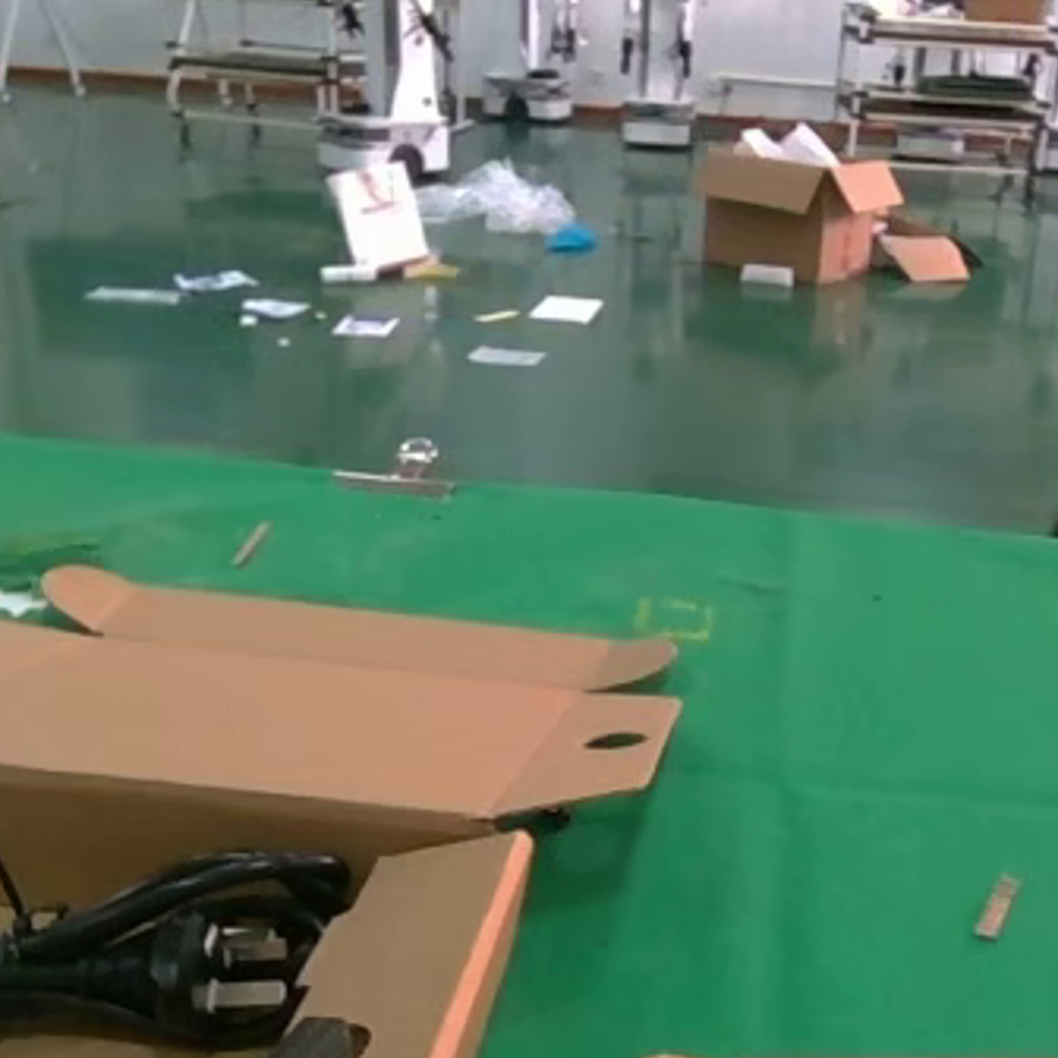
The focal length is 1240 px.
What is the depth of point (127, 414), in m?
2.872
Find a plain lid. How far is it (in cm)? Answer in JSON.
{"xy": [187, 615], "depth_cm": 59.4}
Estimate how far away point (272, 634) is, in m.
0.586
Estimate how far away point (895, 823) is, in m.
0.487
